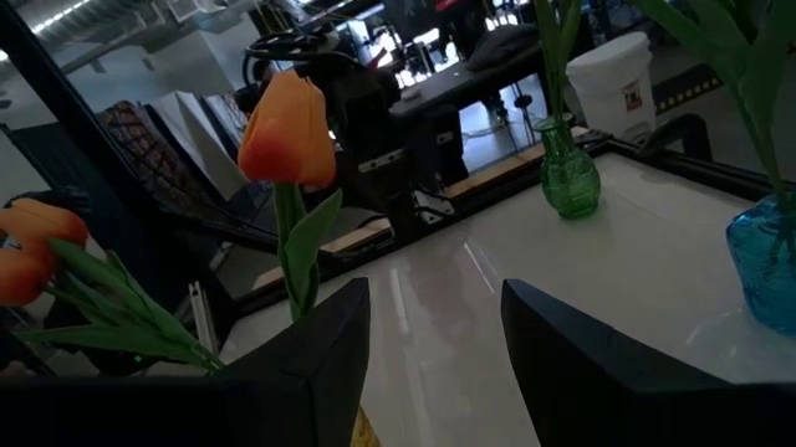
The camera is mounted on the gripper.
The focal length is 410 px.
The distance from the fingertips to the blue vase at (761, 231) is 29.7 cm.
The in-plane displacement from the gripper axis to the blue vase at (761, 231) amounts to 24.2 cm to the right and 4.7 cm down.
